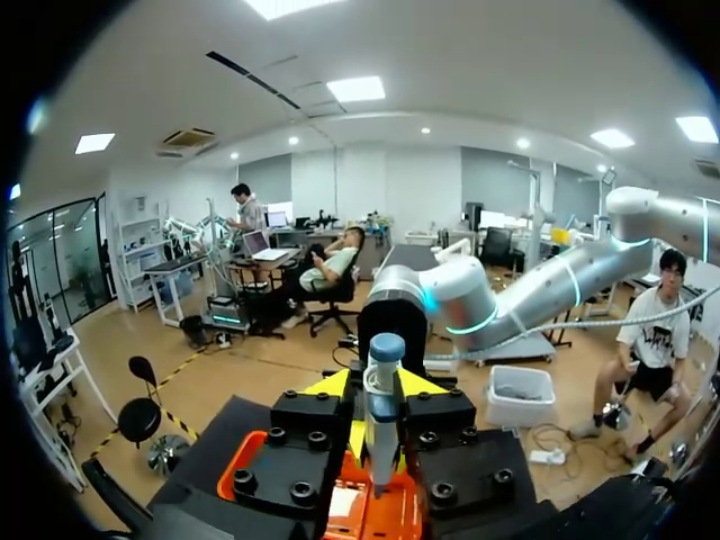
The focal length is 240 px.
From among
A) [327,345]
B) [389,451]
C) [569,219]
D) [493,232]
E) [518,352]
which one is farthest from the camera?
[569,219]

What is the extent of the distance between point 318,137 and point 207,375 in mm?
4088

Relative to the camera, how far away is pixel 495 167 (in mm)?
4217

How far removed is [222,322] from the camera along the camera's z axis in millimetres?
2124

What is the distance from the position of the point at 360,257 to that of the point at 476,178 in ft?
10.089

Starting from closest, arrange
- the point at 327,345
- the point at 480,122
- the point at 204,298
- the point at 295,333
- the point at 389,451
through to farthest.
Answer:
1. the point at 389,451
2. the point at 327,345
3. the point at 295,333
4. the point at 480,122
5. the point at 204,298

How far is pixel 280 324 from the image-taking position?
7.849ft

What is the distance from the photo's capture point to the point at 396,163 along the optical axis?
4.477m

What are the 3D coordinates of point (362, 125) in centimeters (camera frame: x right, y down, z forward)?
(-13.6, -249.7, 323.9)

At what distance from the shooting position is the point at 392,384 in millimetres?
118

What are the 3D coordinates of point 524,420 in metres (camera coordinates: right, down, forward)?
(0.899, 0.814, 1.009)

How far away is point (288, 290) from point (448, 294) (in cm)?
206.9

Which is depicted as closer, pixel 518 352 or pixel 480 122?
pixel 518 352

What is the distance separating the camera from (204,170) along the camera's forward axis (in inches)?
158.28

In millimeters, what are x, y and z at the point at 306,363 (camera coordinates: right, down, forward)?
(-522, 667, 1800)

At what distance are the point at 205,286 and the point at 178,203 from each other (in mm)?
1920

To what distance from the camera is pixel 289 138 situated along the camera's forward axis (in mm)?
3601

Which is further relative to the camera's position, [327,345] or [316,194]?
[316,194]

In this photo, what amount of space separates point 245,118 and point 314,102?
3.383 feet

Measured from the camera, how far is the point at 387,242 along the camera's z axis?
4413 mm

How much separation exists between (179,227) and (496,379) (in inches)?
120.24

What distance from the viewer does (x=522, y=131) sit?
8.564ft
